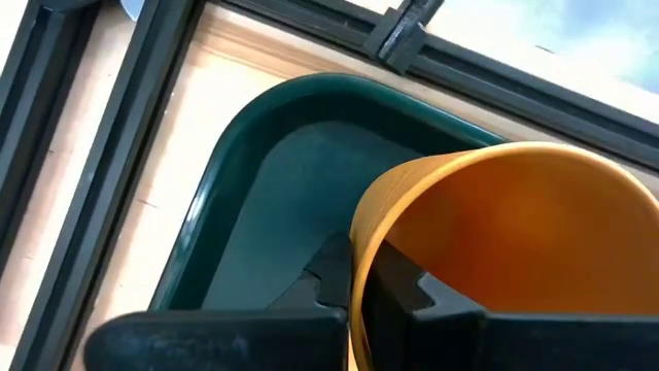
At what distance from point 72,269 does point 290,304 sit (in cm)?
18.1

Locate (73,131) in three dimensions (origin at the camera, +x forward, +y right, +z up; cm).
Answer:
(18.1, -14.1, 3.1)

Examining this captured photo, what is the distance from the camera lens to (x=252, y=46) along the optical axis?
184mm

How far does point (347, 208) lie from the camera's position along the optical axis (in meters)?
0.186

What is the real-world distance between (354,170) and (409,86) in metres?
0.055

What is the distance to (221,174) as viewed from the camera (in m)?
0.172

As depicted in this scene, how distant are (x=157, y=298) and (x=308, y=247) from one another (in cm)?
8.3

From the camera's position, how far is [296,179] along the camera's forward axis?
0.186 m

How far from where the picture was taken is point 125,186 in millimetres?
182

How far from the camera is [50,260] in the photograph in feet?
0.581

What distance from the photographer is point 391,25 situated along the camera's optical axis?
17.5cm

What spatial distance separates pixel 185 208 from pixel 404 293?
0.503 ft

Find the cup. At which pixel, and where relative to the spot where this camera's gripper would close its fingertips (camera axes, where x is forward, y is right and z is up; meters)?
(463, 237), offset (0.031, 0.046, -0.002)

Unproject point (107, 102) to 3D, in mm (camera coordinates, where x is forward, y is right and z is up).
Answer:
(181, -123, 47)

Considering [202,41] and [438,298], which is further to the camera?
[202,41]

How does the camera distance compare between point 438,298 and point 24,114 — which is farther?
point 24,114

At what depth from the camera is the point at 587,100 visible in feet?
0.611
